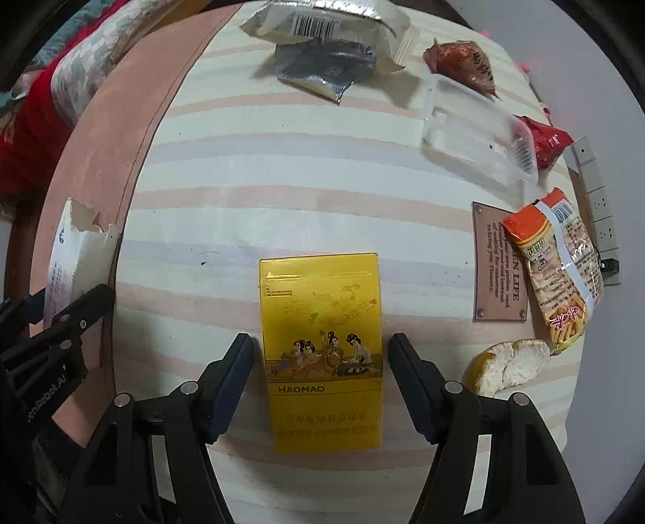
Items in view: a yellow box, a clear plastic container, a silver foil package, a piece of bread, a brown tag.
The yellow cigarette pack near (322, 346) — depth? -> 11.7 cm
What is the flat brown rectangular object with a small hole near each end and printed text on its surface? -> A brown tag
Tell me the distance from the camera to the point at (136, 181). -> 13.6 cm
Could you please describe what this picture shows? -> Black robotic grippers are positioned over a table with a striped covering, on which lie a yellow box, food packaging, a piece of bread and other small items.
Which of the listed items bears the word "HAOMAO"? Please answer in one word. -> Box
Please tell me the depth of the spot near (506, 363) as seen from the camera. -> 11.4 cm
